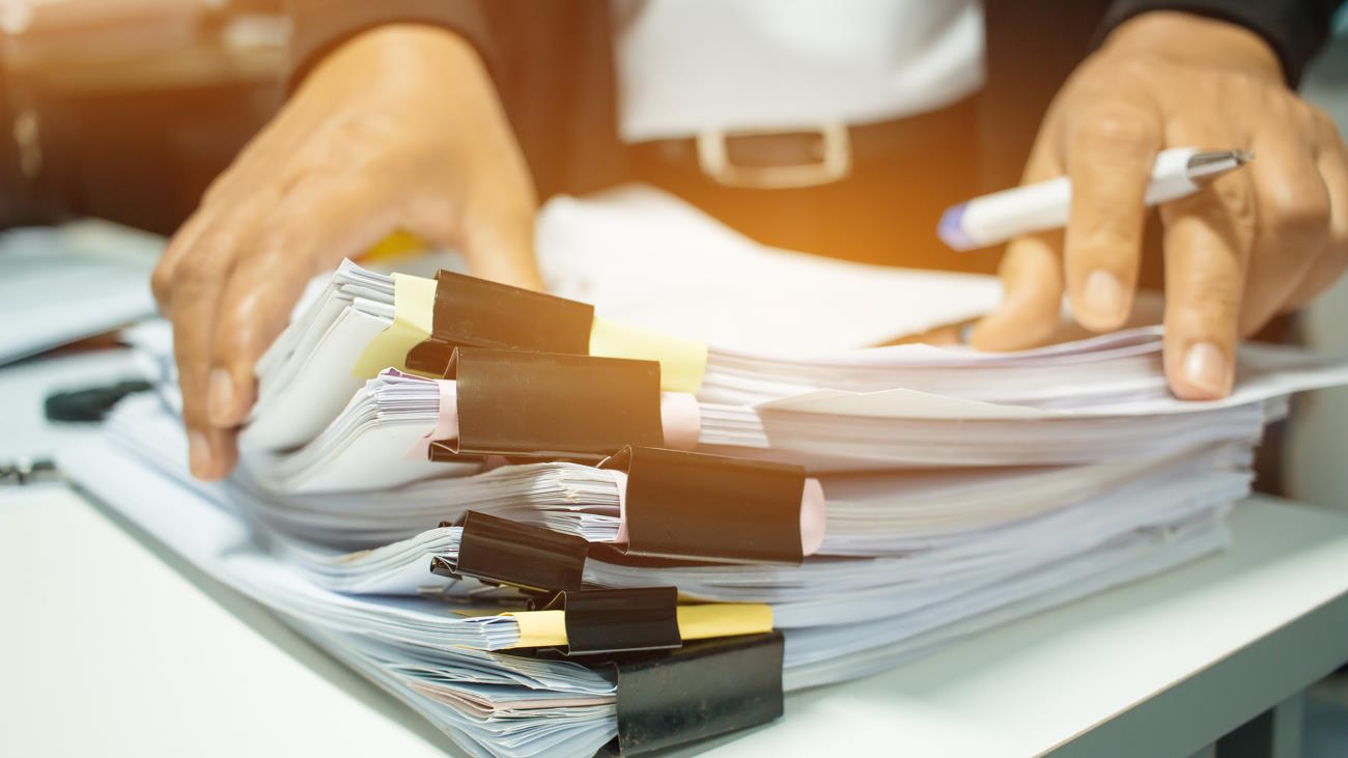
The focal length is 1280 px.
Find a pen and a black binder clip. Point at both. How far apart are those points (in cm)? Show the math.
Pen: at (1057, 198), depth: about 41.6 cm
Black binder clip: at (551, 404), depth: about 29.8 cm
Gap in the image plane: about 16.6 cm
Depth gap = 41.6 - 29.8 = 11.8 cm
Total distance = sqrt(gap in the image plane^2 + depth gap^2) = sqrt(16.6^2 + 11.8^2) = 20.4 cm
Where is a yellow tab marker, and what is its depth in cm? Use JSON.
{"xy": [687, 622], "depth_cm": 30.9}
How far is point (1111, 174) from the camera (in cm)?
39.6
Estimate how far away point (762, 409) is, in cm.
32.2
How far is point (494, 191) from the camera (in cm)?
49.9
